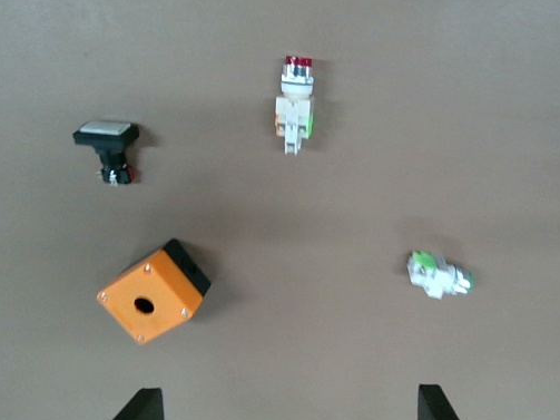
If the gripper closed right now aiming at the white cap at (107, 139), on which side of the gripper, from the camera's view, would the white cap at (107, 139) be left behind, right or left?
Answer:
Left
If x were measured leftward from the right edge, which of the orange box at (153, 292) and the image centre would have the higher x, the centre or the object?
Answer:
The object
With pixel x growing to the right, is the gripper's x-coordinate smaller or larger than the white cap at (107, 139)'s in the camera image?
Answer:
Larger
